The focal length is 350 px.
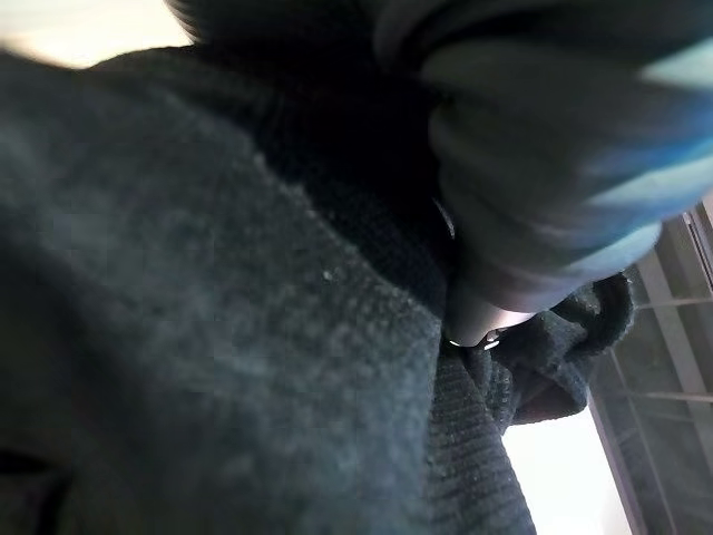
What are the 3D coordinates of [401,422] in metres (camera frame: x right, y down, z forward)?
(0.007, 0.027, 0.067)

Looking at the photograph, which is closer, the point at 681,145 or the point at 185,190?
the point at 681,145

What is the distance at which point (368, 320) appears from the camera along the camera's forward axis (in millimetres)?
70

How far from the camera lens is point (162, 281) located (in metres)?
0.061

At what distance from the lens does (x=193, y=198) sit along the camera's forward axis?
0.222ft

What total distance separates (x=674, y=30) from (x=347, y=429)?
66mm

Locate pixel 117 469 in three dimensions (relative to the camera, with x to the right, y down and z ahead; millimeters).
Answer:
(-35, 26, 49)

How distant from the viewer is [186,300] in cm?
6.1

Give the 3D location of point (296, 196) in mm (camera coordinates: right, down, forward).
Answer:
(-14, -19, 73)

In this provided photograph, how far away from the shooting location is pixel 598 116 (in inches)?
1.68

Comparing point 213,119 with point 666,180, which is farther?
point 213,119

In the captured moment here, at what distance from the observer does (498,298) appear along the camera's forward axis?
0.246 feet

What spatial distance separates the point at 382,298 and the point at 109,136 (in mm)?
59

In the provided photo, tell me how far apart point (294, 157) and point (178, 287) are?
0.035m

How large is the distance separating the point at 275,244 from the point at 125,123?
1.37 inches

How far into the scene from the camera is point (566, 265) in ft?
0.210

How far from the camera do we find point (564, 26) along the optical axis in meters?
0.039

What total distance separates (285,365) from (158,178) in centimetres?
4.3

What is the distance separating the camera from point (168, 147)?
0.220 feet

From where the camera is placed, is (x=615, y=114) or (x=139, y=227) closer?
(x=615, y=114)

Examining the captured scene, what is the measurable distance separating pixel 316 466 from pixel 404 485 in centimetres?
1.9
